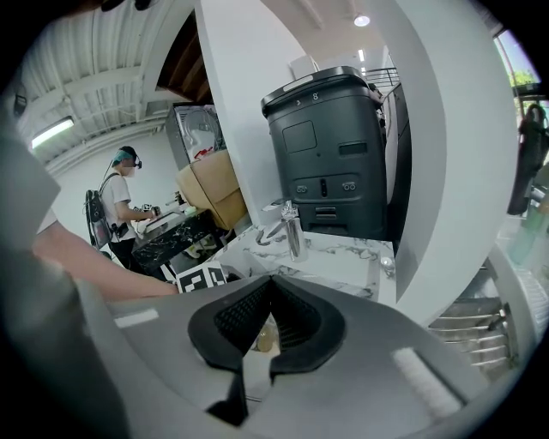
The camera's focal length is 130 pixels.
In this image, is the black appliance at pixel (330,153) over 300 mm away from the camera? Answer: Yes
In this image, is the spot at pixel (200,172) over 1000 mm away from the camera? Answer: No
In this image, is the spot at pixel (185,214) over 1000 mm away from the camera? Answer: No
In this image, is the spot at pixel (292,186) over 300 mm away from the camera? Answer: Yes
